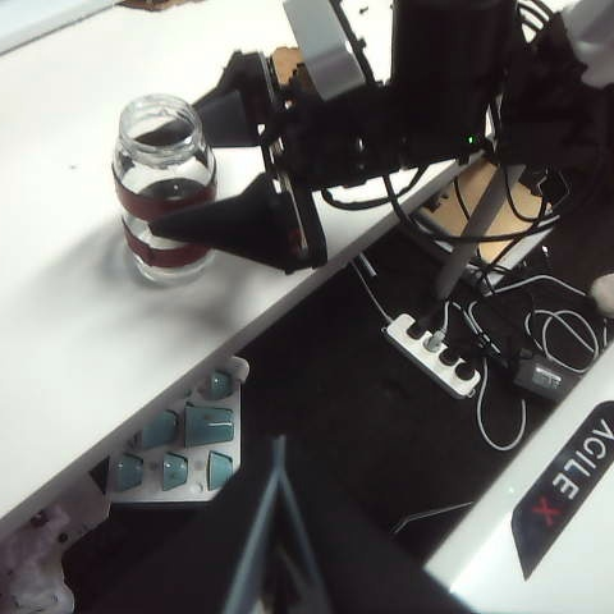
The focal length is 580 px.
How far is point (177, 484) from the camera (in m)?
0.95
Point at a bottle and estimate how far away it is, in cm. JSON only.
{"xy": [161, 159], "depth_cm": 32.4}
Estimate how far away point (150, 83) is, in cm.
54.2
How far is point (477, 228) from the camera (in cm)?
109.0
